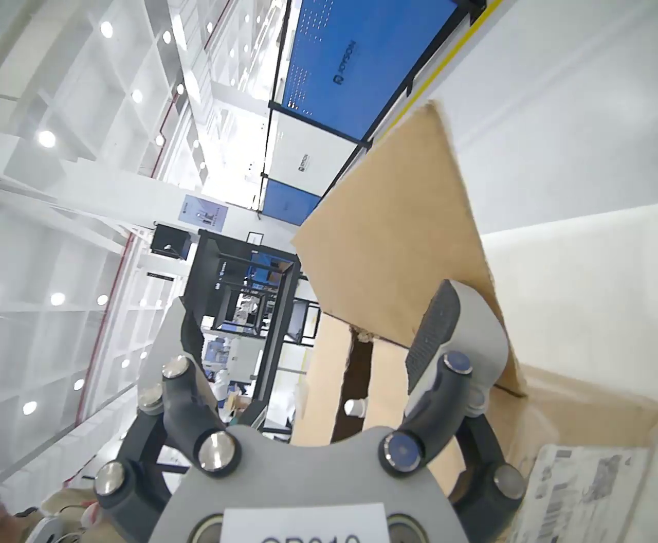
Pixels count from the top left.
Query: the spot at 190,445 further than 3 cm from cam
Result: yes
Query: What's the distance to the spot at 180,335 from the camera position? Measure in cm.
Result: 9.2 cm
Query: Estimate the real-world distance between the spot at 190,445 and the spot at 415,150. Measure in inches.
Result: 4.7 in
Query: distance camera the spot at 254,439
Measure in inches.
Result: 2.4 in
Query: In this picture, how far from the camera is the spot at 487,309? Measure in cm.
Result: 8.2 cm
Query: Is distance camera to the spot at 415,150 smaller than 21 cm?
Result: yes
